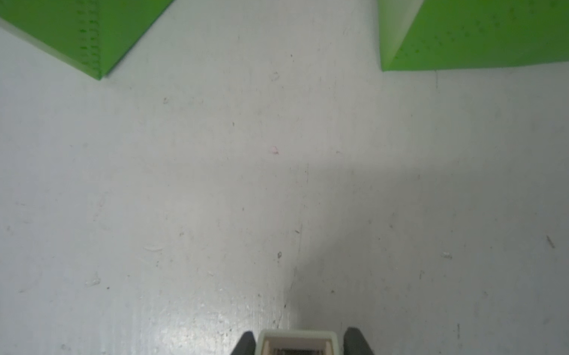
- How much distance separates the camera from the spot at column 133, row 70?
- roughly 127 mm
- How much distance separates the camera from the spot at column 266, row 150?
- roughly 118 mm
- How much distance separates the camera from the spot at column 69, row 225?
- roughly 123 mm
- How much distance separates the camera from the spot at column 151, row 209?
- roughly 120 mm
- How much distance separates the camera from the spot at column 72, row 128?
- roughly 128 mm
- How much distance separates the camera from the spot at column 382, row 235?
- roughly 109 mm
